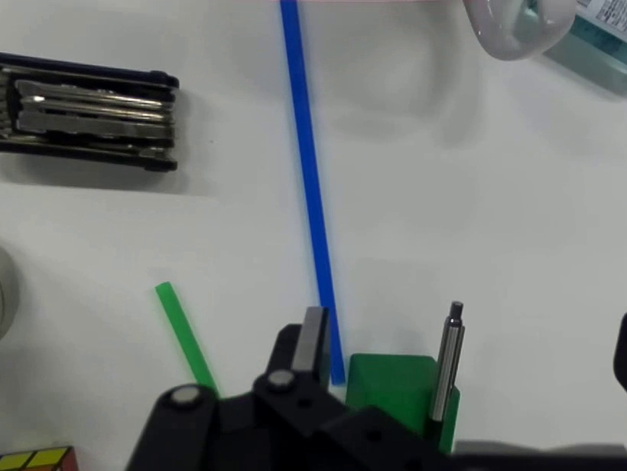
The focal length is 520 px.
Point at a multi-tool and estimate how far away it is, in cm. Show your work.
Position in the image: (69, 114)
Edges: (63, 157), (71, 62)
Apparent size = √((71 − 63)² + (157 − 62)²) = 95 px
Actual size ≈ 4.1 cm
Depth = focal length × actual size / apparent size = 520 × 4.1 / 95 = 22.4 cm
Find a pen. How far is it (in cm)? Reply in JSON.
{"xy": [449, 359], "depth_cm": 25.1}
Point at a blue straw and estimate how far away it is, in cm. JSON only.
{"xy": [310, 168], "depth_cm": 27.4}
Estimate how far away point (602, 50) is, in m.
0.275
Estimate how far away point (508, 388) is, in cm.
32.6
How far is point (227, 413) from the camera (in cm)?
11.4
